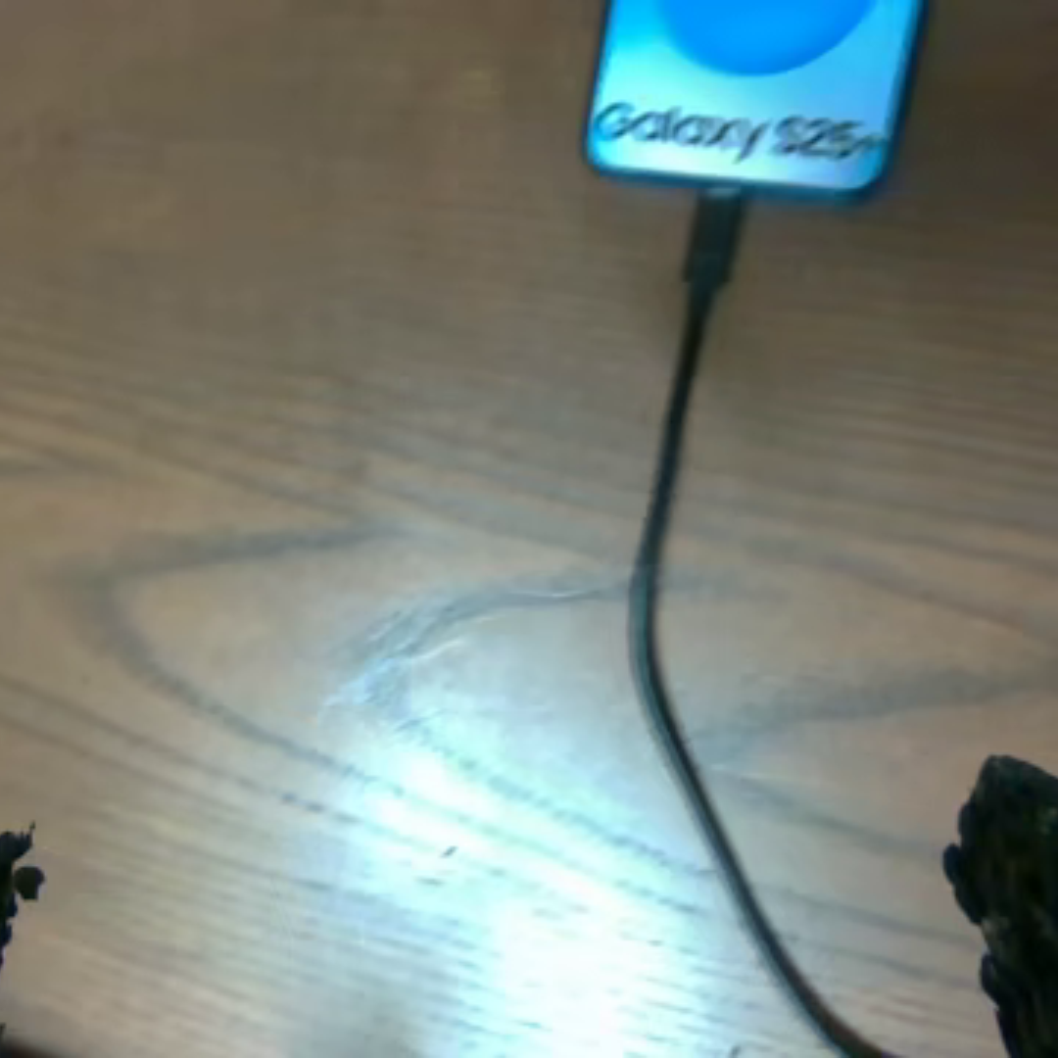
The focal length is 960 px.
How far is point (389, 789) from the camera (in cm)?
27.8
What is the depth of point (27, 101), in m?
0.29
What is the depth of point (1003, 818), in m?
0.09
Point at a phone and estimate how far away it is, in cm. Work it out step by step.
Location: (747, 86)
Edge pixels: (595, 96), (903, 96)
Apparent size = 903 - 595 = 308 px
True size ≈ 7.3 cm
Distance from the camera = focal length × true size / apparent size = 960 × 7.3 / 308 = 22.8 cm
